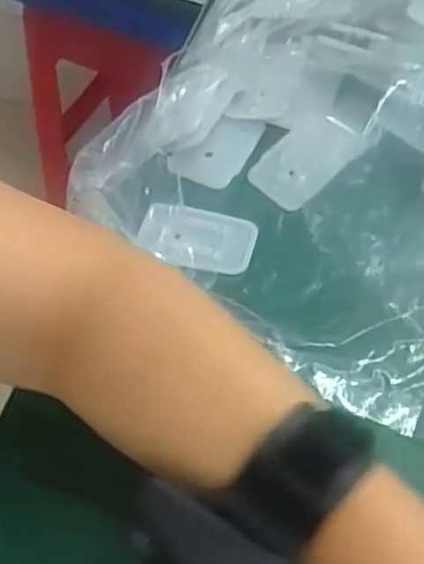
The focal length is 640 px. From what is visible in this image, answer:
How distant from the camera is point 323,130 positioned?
0.42 meters

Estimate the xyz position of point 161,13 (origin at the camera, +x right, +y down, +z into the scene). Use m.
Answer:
(-0.064, -0.329, 0.882)

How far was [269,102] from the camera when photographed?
0.43 m

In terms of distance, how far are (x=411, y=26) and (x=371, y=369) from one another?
0.721ft

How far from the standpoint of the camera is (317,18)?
1.442 feet

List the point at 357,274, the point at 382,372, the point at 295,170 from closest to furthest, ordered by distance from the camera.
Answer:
the point at 382,372 → the point at 357,274 → the point at 295,170

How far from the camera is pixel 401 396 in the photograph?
1.070 ft

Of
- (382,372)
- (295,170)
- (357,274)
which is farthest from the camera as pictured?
(295,170)

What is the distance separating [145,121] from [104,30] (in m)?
0.59

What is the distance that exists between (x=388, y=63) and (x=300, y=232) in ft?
0.38

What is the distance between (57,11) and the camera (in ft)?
3.01

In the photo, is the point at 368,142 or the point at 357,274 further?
the point at 368,142

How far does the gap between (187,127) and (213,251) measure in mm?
79

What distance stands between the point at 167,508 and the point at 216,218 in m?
0.21

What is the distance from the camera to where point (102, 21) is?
35.98 inches

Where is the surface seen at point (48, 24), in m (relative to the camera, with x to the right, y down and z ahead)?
(-0.214, -0.328, 0.914)

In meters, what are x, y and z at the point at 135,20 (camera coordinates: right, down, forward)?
(-0.098, -0.326, 0.895)

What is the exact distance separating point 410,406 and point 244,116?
219 mm

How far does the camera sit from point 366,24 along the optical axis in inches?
17.16

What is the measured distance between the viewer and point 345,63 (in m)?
0.43

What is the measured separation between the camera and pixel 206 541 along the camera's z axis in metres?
0.21

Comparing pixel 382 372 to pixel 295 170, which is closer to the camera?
pixel 382 372
